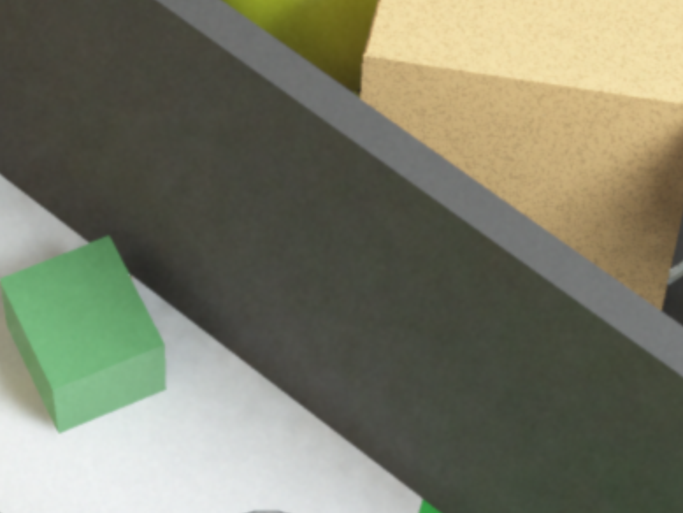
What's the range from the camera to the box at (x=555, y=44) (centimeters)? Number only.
64.1
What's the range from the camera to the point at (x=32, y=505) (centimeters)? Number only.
71.2
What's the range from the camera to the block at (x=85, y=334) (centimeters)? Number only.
70.7
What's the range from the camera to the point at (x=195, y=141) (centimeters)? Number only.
65.0
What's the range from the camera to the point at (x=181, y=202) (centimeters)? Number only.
68.7
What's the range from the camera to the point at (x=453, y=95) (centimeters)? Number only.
64.0
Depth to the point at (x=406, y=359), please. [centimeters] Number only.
65.6
